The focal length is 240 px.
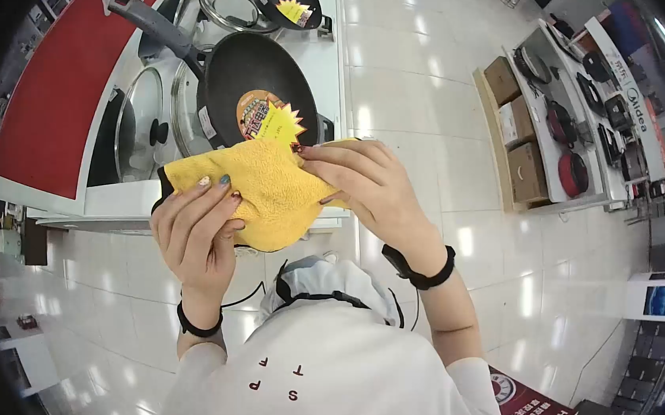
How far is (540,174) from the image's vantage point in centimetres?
129.0

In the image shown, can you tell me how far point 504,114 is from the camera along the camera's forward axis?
5.324 feet

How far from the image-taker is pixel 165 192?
0.198 metres

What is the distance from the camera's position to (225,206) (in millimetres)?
194

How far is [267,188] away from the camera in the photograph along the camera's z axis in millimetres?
194

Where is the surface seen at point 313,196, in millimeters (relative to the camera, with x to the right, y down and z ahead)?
(-16, -9, 206)

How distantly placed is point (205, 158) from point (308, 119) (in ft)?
1.394

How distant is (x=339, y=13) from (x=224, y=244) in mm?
1003

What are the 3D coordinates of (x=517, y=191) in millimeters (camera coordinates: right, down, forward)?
(1482, -136, 1539)

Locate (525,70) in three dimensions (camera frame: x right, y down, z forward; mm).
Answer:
(1616, -1181, 1327)

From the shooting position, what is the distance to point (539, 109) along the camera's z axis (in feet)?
4.141

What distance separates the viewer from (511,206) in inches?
64.90

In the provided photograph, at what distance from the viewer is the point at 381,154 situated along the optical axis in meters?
0.238

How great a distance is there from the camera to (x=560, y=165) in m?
1.176

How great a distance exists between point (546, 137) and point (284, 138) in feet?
6.119

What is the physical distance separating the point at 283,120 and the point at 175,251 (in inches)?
17.75
